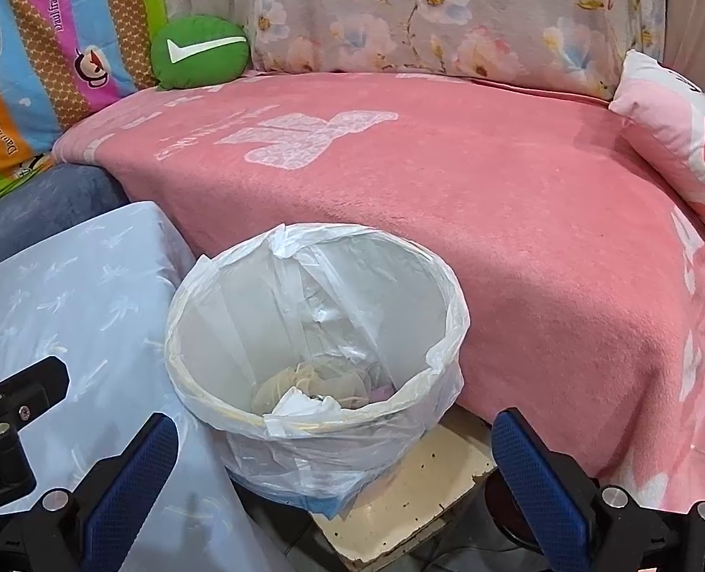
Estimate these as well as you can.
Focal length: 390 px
- From where the camera stands, is the pale blue cloth located at (38, 316) or the white plastic liner located at (435, 353) closer?
= white plastic liner
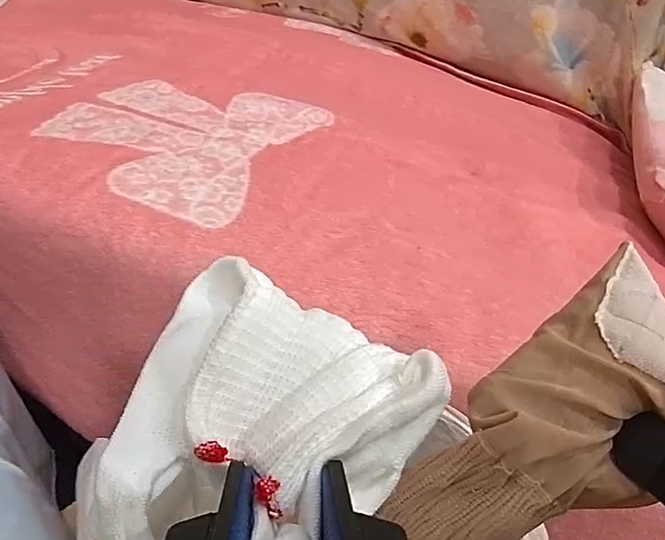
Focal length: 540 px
- From where the camera stands, is the white sock located at (312, 373) or the spot at pixel (300, 42) closer?
= white sock located at (312, 373)
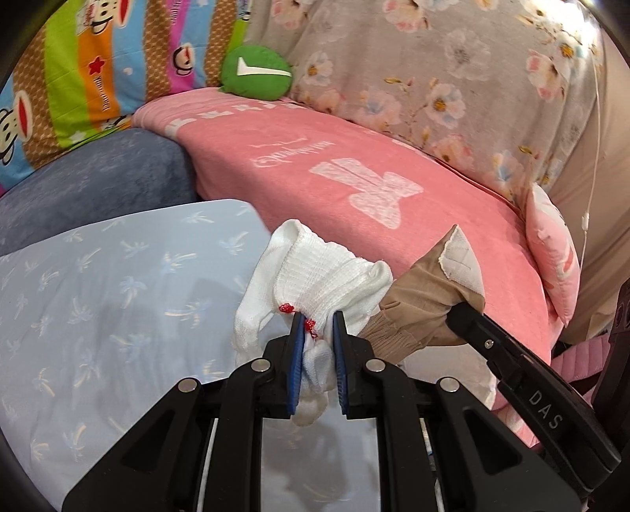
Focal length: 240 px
- From where the camera stands, is the spot at pixel (406, 322) or the spot at pixel (143, 99) closer?
= spot at pixel (406, 322)
